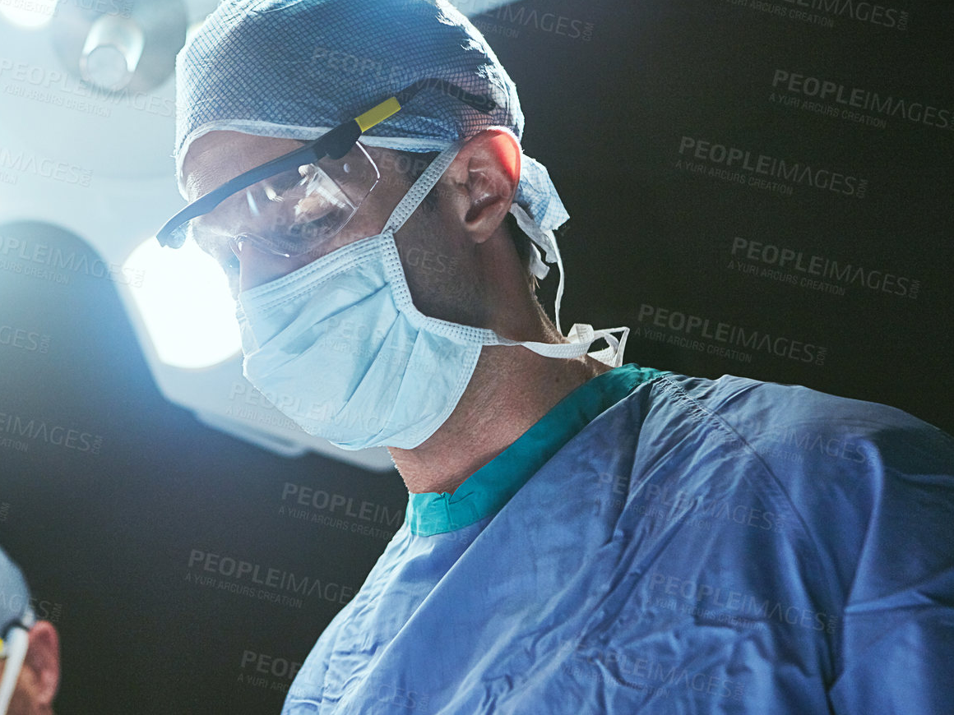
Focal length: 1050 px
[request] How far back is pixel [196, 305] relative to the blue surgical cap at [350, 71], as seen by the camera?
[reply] 19.4 cm
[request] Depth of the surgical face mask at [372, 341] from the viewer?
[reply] 59.3 cm
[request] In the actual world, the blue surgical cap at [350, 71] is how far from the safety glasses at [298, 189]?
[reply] 7.7 cm
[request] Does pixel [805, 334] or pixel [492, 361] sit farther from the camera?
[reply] Pixel [805, 334]
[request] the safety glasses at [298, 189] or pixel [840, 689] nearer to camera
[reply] Pixel [840, 689]
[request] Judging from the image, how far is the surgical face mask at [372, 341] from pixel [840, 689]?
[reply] 29.0 cm
